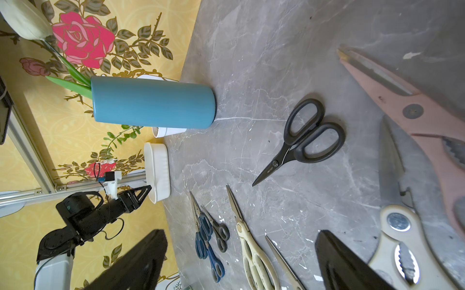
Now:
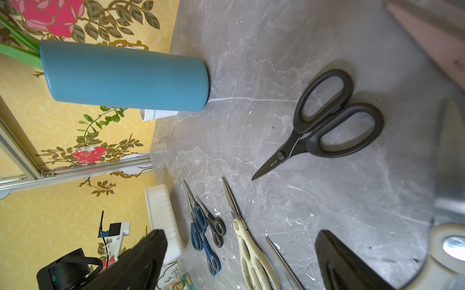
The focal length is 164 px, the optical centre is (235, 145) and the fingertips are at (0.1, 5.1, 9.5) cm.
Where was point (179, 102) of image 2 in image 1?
[190, 121]
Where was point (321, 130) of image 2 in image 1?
[304, 142]
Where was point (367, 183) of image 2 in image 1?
[338, 181]
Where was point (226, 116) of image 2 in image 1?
[230, 133]
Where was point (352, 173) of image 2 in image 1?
[328, 174]
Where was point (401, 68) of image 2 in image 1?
[352, 99]
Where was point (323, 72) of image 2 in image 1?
[303, 100]
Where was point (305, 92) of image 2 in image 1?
[291, 114]
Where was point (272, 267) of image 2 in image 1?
[271, 263]
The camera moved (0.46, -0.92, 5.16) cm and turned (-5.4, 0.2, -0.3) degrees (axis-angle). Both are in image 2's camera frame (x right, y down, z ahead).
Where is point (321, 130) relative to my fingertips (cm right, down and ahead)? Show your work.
Same point in image 1: (304, 142)
Lens distortion: small
Corrected for the turn = (304, 142) rotated by (5.4, -0.2, 0.3) degrees = (304, 127)
Parallax in x = 304 − 321 = -17 px
Pixels from centre = 304 − 235 = 69 px
Depth = (focal length × move right − pixels from centre × move ahead) ÷ parallax = (164 × 0.46 − 69 × 5.16) ÷ (-17) = (75.44 − 356.04) ÷ (-17) = -280.6 ÷ (-17) = 16.5 cm
Right of the camera = (x − centre x) × depth ÷ focal length = (321 − 235) × 16.5 ÷ 164 = 8.7 cm
Down from the camera = (y − centre y) × depth ÷ focal length = (130 − 145) × 16.5 ÷ 164 = -1.5 cm
Offset = (right, down, depth) − fingertips = (8.7, -1.5, 16.5) − (0.1, 5.1, 9.5) = (8.6, -6.6, 7.0) cm
Between the fingers? no
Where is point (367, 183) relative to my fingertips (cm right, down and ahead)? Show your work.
Same point in image 1: (338, 181)
Lens distortion: small
Corrected for the turn = (338, 181) rotated by (5.4, -0.2, 0.3) degrees = (335, 166)
Parallax in x = 335 − 367 = -32 px
Pixels from centre = 335 − 235 = 100 px
Depth = (focal length × move right − pixels from centre × move ahead) ÷ parallax = (164 × 0.46 − 100 × 5.16) ÷ (-32) = (75.44 − 516) ÷ (-32) = -440.56 ÷ (-32) = 13.8 cm
Right of the camera ≈ 11.1 cm
Down from the camera ≈ 3.0 cm
Offset = (right, down, depth) − fingertips = (11.1, 3.0, 13.8) − (0.1, 5.1, 9.5) = (11.0, -2.1, 4.3) cm
Between the fingers? no
